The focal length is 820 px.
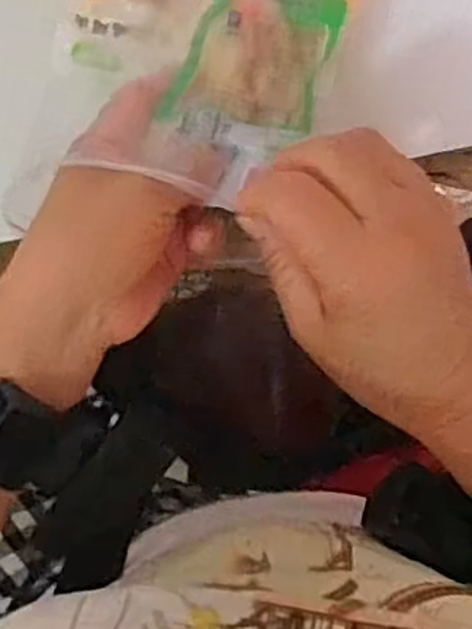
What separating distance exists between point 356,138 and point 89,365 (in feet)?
0.445

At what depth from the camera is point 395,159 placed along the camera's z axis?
12.16 inches

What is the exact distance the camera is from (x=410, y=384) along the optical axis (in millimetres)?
305

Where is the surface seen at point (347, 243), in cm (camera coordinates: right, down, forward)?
(4.0, -2.6, 29.0)

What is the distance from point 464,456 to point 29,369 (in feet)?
0.544

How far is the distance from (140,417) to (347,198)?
0.356m

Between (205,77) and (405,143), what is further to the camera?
(405,143)

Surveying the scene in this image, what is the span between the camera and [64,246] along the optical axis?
0.313m

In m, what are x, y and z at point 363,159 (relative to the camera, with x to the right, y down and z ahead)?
(0.048, -0.059, 0.303)

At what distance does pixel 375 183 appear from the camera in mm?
298

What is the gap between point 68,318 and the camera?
1.031 ft

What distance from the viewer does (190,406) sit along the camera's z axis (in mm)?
615

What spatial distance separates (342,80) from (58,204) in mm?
177

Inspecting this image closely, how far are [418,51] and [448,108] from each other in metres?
0.035

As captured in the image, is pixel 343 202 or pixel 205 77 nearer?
pixel 343 202

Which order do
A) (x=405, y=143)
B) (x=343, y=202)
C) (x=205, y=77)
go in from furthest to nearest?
(x=405, y=143) → (x=205, y=77) → (x=343, y=202)

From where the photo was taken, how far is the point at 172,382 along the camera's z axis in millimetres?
615

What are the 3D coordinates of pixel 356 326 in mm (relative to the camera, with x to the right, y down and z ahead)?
(43, 3, 297)

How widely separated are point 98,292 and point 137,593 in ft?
0.361

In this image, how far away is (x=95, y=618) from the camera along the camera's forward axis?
0.259 m

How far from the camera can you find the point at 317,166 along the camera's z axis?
297 mm

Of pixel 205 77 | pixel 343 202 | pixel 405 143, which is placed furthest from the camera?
pixel 405 143
